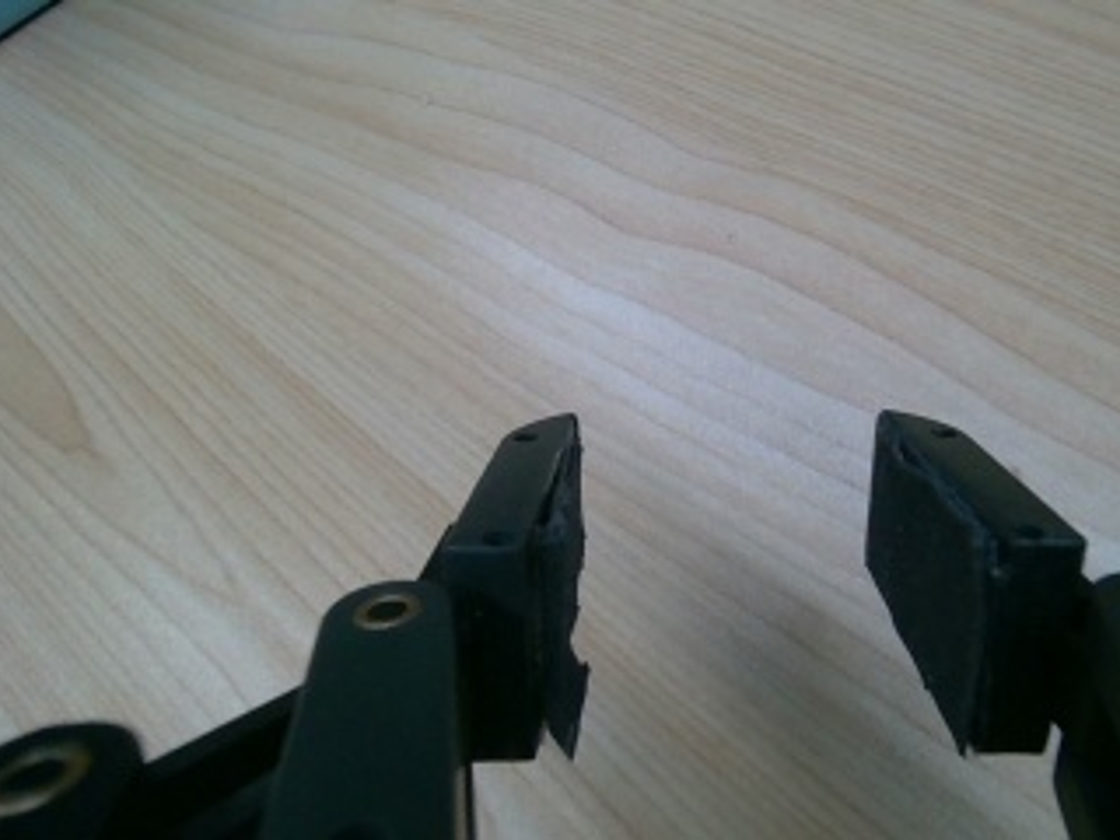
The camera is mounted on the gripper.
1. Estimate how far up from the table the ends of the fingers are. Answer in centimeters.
2.9
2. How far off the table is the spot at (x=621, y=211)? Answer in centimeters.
0.0
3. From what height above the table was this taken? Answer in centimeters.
13.2
